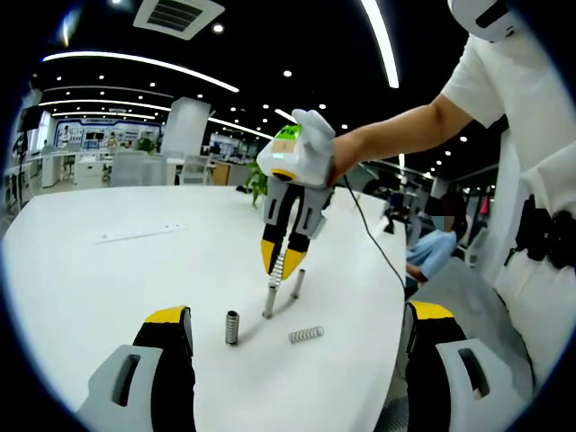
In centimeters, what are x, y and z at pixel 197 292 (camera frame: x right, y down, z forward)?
(-16.5, 12.5, 27.4)

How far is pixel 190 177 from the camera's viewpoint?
2731 mm

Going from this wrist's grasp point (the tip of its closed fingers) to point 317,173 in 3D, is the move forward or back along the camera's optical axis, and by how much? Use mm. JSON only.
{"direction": "forward", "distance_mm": 79}

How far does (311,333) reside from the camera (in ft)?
0.820

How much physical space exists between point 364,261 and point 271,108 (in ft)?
18.221

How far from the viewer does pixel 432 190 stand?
15.401 ft

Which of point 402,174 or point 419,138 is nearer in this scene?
point 419,138

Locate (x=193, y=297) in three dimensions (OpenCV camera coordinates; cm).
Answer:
(-16.7, 12.8, 26.0)

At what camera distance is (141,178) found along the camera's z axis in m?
1.002

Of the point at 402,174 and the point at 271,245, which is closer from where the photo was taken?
the point at 271,245

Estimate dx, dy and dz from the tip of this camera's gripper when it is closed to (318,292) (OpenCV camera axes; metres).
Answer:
(0.043, 0.091, 0.250)

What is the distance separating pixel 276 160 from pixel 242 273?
27.1 centimetres

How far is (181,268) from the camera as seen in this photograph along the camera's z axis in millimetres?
318

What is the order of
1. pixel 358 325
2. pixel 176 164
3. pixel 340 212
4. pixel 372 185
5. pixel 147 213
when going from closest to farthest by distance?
pixel 358 325 → pixel 147 213 → pixel 340 212 → pixel 176 164 → pixel 372 185

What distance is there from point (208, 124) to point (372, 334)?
261.36 inches

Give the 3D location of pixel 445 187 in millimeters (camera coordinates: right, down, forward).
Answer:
(4561, -950, 4403)

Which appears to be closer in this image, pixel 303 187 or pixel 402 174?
pixel 303 187

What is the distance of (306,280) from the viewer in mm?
403

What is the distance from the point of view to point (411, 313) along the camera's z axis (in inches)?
3.17

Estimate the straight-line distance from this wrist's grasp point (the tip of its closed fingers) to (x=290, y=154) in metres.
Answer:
0.134

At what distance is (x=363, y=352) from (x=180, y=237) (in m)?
0.481

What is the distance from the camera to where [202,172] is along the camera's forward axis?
2.906m

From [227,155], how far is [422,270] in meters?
6.135

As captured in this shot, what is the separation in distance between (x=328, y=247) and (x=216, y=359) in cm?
50.6

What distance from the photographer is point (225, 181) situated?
460.4cm

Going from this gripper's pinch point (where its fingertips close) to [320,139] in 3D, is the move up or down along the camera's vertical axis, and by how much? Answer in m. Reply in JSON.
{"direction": "up", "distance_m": 0.134}

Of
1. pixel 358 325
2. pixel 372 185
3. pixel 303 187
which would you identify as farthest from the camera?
pixel 372 185
